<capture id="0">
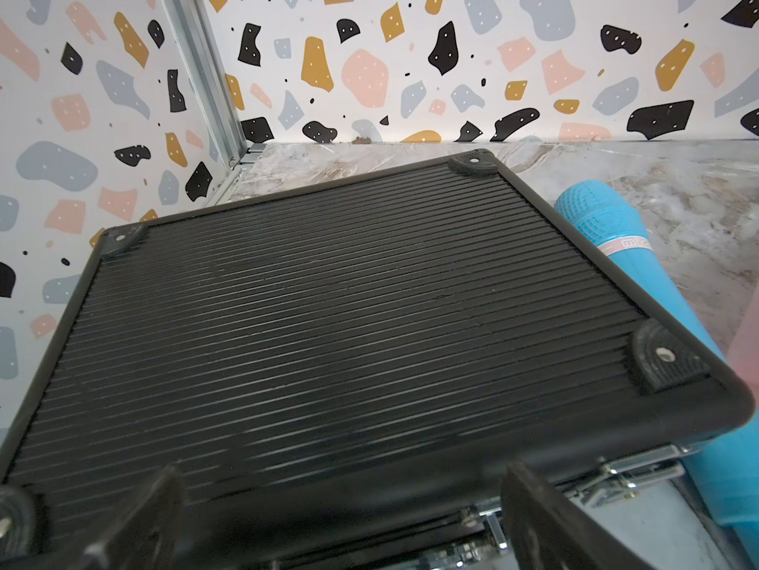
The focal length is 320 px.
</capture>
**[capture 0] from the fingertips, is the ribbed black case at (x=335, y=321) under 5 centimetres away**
nope

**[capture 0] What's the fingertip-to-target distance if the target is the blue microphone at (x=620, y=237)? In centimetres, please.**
22.0 centimetres

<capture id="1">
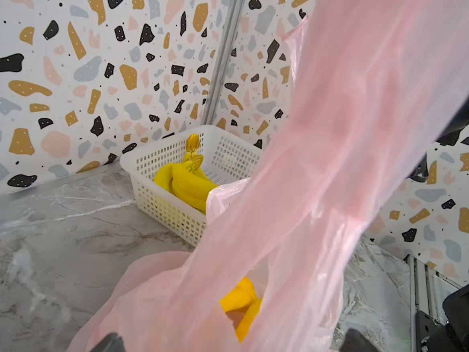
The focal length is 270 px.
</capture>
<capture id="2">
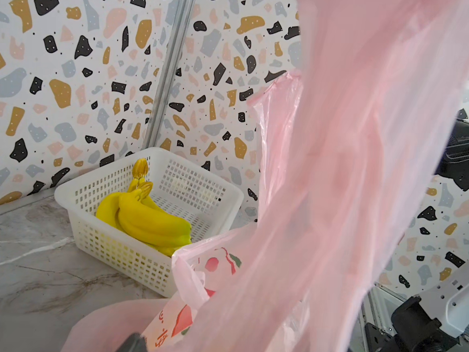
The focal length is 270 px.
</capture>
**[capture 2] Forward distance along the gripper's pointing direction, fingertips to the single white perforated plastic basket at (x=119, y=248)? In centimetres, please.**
27.5 centimetres

